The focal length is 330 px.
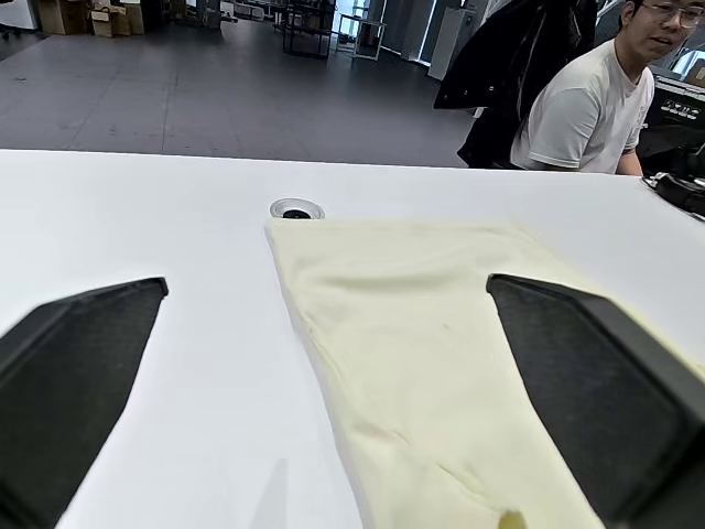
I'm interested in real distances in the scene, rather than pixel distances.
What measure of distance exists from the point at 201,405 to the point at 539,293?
19.1cm

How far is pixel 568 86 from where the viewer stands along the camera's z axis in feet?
3.133

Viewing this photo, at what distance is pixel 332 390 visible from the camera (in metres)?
0.218

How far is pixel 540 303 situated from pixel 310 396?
0.167 m

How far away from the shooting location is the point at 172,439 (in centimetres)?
17.9

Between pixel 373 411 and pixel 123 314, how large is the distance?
0.164m

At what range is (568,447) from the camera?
0.066 metres

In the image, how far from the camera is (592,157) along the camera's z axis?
102.6cm

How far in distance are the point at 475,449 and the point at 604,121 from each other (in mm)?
1166

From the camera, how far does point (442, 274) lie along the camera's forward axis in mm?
351

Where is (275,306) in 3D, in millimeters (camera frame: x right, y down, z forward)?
(-63, 21, 269)

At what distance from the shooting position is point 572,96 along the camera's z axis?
953 millimetres

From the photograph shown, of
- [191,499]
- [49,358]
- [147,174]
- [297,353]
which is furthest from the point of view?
[147,174]

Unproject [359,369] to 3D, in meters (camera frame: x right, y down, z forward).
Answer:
(0.004, 0.062, 0.234)

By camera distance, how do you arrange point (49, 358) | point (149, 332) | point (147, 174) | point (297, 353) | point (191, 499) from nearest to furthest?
point (49, 358) < point (149, 332) < point (191, 499) < point (297, 353) < point (147, 174)

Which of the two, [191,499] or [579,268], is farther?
[579,268]

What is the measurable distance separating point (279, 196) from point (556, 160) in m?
0.961

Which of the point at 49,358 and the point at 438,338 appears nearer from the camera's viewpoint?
the point at 49,358

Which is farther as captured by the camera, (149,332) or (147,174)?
(147,174)

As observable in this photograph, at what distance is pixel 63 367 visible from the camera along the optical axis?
6.2 centimetres

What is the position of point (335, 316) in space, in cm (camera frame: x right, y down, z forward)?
(-1.5, 2.9, 27.2)

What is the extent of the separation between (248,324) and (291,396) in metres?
0.069

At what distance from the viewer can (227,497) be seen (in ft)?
0.534
